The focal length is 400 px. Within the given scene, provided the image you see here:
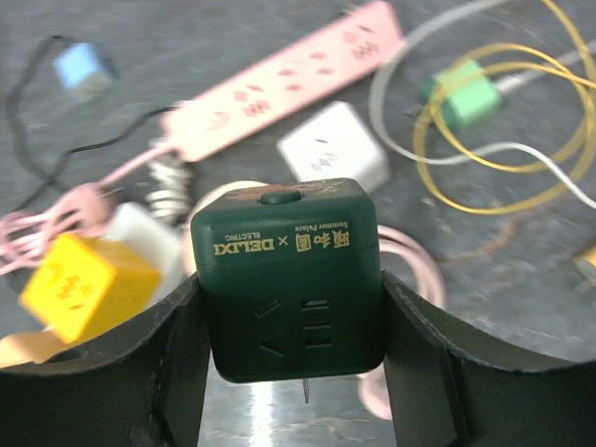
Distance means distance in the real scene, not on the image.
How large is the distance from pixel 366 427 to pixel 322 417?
0.110 feet

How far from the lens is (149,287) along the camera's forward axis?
31.3 cm

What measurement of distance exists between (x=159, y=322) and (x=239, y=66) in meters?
0.335

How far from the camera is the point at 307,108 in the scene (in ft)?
1.143

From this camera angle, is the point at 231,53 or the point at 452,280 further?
the point at 231,53

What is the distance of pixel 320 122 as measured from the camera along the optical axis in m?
0.282

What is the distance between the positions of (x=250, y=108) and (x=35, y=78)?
309 mm

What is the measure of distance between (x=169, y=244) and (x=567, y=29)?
1.170 feet

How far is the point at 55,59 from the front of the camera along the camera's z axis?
45.5 cm

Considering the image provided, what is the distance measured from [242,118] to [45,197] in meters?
0.249

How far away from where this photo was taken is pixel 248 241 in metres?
0.113

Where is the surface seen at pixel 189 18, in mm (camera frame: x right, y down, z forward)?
(-113, -213, 409)

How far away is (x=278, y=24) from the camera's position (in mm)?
376

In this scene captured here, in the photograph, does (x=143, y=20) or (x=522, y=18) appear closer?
(x=522, y=18)

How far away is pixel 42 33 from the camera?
470 millimetres

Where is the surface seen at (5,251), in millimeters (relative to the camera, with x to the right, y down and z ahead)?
(-273, 26, 367)

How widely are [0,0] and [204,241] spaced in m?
0.600

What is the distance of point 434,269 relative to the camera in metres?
0.286

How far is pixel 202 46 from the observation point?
1.301ft

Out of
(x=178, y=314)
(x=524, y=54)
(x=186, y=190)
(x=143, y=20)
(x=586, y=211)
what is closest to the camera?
(x=178, y=314)

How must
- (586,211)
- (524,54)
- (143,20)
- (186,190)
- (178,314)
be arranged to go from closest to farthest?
(178,314) → (586,211) → (524,54) → (186,190) → (143,20)

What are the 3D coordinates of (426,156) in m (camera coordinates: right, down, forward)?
(0.102, -0.053, 0.311)

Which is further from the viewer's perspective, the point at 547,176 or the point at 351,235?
the point at 547,176
